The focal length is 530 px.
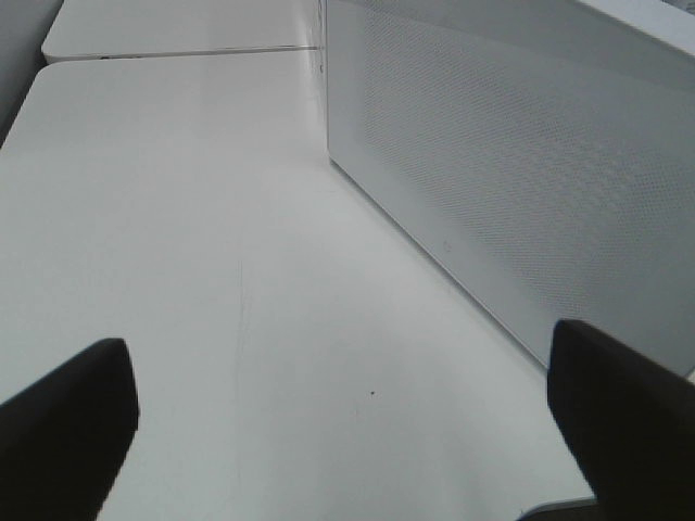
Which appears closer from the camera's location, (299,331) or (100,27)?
(299,331)

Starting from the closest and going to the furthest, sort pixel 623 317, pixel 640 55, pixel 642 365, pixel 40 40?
pixel 642 365, pixel 640 55, pixel 623 317, pixel 40 40

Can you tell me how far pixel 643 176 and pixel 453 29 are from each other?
13.8 cm

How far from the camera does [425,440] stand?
1.183 ft

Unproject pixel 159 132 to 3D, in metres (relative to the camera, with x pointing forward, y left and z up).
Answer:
(0.576, 0.199, 0.111)

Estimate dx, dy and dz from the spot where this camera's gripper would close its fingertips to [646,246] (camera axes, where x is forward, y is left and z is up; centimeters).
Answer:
(15.2, -15.2, 2.7)

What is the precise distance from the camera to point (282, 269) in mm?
456

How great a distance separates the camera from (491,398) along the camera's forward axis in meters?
0.381

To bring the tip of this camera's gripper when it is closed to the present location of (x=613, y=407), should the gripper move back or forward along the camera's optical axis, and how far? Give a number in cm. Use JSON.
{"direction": "back", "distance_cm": 2.3}

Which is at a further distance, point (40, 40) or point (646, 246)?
point (40, 40)

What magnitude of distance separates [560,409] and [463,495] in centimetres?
25.5

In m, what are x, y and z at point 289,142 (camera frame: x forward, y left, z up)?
(0.567, 0.059, 0.100)

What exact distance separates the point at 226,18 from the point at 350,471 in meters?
0.623

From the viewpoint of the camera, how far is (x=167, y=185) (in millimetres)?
523

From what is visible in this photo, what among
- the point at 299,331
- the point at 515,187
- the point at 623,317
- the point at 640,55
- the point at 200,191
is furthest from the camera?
the point at 200,191

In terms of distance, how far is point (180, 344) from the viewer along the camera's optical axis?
0.408m

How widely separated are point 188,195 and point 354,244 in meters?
0.170

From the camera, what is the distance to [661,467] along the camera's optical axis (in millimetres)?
84

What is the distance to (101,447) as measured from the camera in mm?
105

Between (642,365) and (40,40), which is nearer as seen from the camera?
(642,365)

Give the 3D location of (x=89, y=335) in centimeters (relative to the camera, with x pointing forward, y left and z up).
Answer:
(41.3, 19.5, -7.6)

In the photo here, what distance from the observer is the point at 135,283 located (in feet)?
1.459

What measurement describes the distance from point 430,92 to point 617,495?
0.995 ft

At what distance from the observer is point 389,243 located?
1.560 feet

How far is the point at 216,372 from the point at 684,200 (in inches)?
12.24

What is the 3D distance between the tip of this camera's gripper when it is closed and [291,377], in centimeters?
28.2

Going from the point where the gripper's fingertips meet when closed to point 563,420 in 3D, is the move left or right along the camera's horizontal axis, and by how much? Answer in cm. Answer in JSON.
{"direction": "right", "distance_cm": 4.7}
